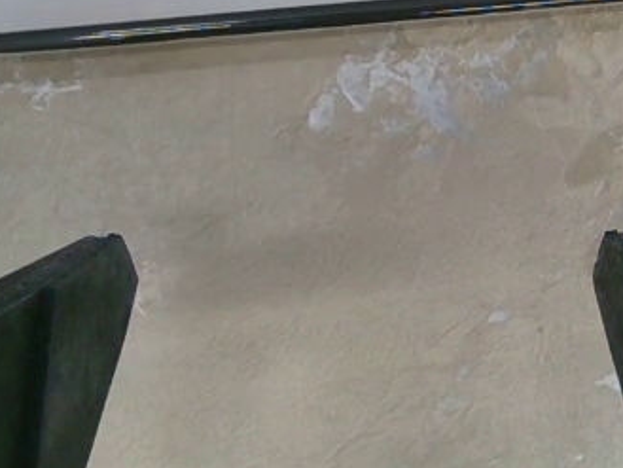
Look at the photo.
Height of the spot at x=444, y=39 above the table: 0.0 inches
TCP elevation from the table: 3.6 inches
